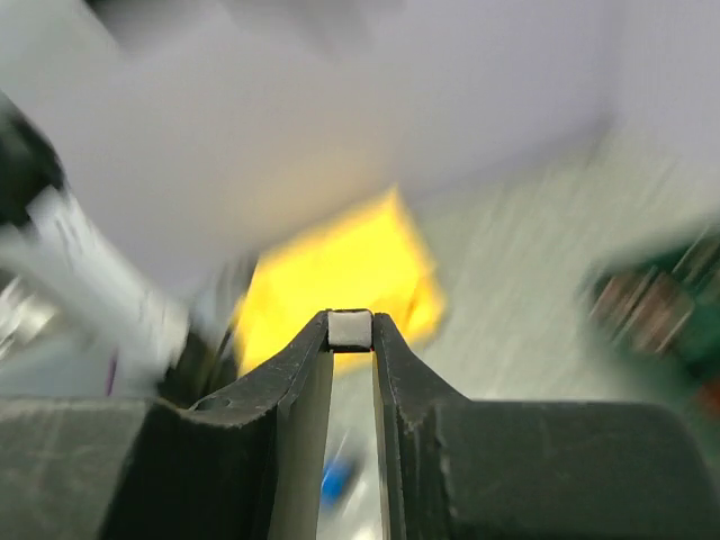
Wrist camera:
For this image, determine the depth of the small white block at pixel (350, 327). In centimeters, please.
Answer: 12.2 centimeters.
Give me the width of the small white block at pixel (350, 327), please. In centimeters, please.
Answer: 1.2 centimeters.
